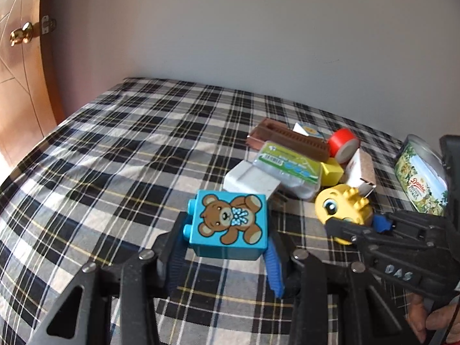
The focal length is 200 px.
Input: If y counts upward from the bottom of the image, does min(y of the red tape roll, y of the blue block seen at (228, 227)) equal the y of the red tape roll?
Options: yes | no
Output: no
Input: If you stood in front of the camera, facing it, which way, left or right, would you turn your head to look straight at the red tape roll?
Options: right | left
Output: left
Input: From the camera's view, does putting your hand on the left side of the yellow block seen at (332, 171) and pushing move the yellow block seen at (332, 171) toward the blue block seen at (228, 227)?
Options: yes | no
Output: no
Input: With the camera looking straight north, which compass direction, west or east, leads from the yellow block seen at (332, 171) toward the blue block seen at (228, 227)?
Options: west | east
Output: west
Input: If the rule is 'grab the blue block seen at (228, 227) unless it is closer to the camera than the red tape roll', should the blue block seen at (228, 227) be grabbed?
Options: no | yes
Output: no
